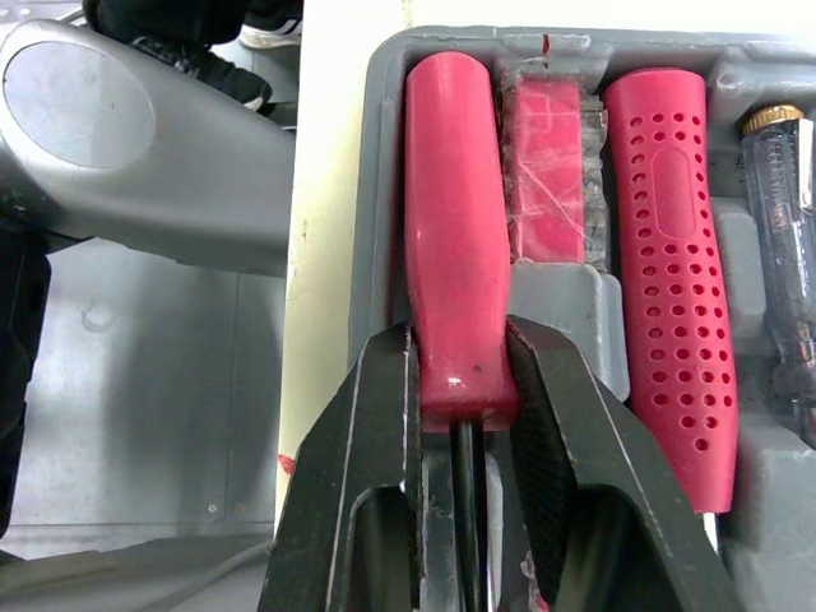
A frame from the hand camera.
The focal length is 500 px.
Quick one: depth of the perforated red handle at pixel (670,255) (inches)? 4.2 inches
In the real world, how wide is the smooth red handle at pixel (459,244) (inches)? 0.8 inches
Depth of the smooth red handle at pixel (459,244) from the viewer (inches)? 3.7 inches
